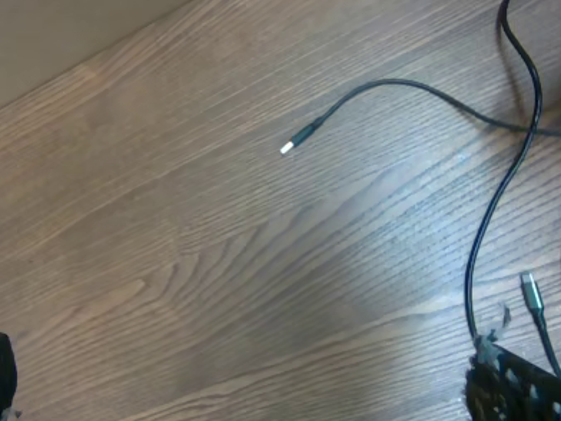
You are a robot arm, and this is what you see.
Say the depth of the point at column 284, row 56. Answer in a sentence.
The camera sees the point at column 284, row 56 at a depth of 0.465 m.
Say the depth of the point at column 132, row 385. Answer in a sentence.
The camera sees the point at column 132, row 385 at a depth of 0.460 m.
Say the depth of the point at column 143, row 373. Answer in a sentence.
The camera sees the point at column 143, row 373 at a depth of 0.460 m.
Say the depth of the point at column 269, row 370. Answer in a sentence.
The camera sees the point at column 269, row 370 at a depth of 0.437 m.
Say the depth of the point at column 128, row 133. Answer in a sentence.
The camera sees the point at column 128, row 133 at a depth of 0.489 m.
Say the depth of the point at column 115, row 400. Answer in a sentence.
The camera sees the point at column 115, row 400 at a depth of 0.463 m.
